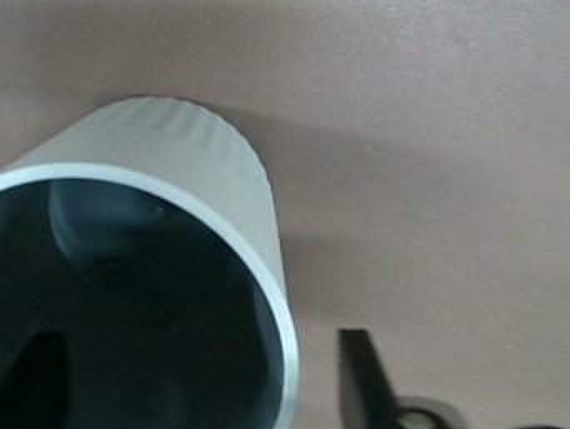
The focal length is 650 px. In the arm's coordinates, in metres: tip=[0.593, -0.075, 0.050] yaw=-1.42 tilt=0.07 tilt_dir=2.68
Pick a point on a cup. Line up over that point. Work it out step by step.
Cup: pixel (127, 236)
Spot straight below the gripper: (215, 279)
Offset right in the image ≈ -0.028 m
Offset up in the image ≈ 0.014 m
Image right, in the arm's axes = (cos(yaw), sin(yaw)) = (cos(-1.42), sin(-1.42)) = (0.150, -0.989)
Image up, in the arm's axes = (-sin(yaw), cos(yaw)) = (0.989, 0.150)
Move = offset right · image right + offset up · image up = -0.028 · (0.150, -0.989) + 0.014 · (0.989, 0.150) = (0.010, 0.030) m
Goal = tip + move = (0.593, -0.075) + (0.010, 0.030) = (0.603, -0.045) m
Distance to move = √(0.010² + 0.030²) = 0.032 m
Lined up before moving (within 0.02 m)? 0.032 ≥ 0.02, so no
